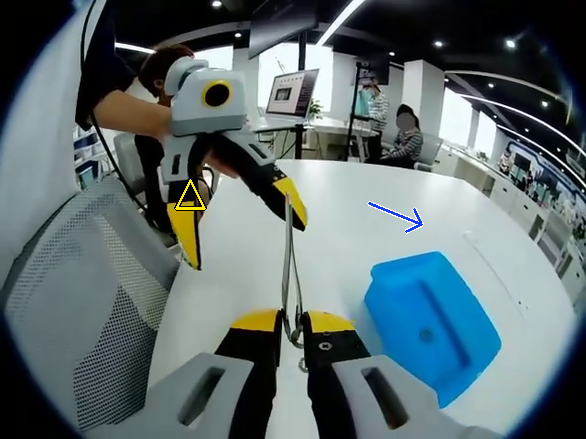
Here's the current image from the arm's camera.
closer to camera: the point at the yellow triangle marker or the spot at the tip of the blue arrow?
The point at the yellow triangle marker

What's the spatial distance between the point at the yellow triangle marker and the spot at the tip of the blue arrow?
16.5 inches

